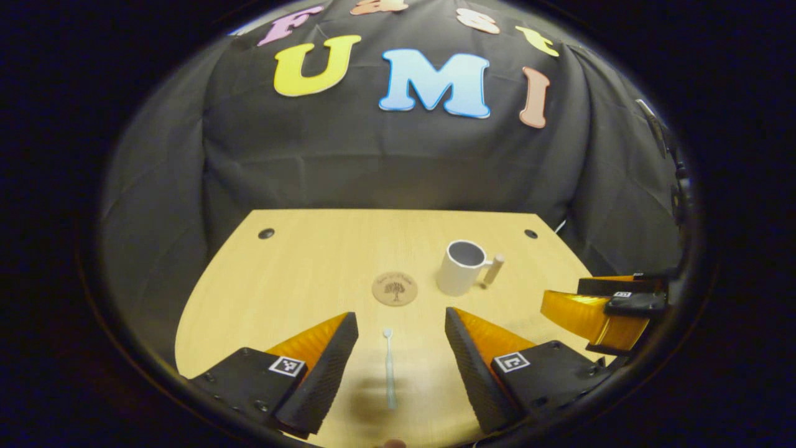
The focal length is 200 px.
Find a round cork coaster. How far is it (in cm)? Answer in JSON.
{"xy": [393, 284], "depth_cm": 41.7}
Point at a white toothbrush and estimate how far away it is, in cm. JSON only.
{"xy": [388, 330], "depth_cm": 31.7}
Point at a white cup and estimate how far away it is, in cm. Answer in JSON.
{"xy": [451, 279], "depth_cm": 38.2}
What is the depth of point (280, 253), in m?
0.475
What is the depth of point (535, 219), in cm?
75.1
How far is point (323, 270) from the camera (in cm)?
43.6
